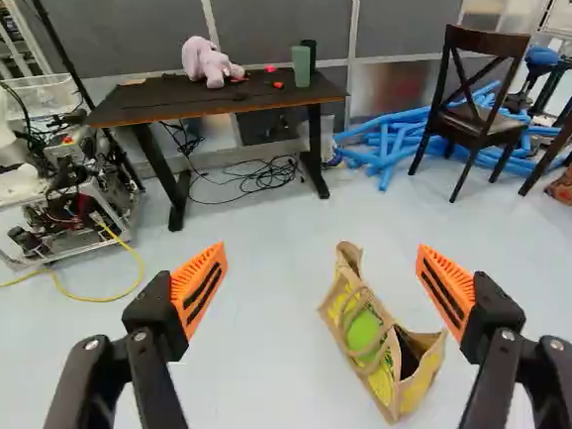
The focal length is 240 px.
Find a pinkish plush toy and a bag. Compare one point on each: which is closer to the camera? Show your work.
Pinkish plush toy: at (204, 61), depth ≈ 115.6 cm
Bag: at (397, 362), depth ≈ 59.3 cm
Depths: 59.3 < 115.6
Closer to the camera: bag
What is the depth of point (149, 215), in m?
1.40
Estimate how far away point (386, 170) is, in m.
1.66
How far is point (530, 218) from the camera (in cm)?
143.6
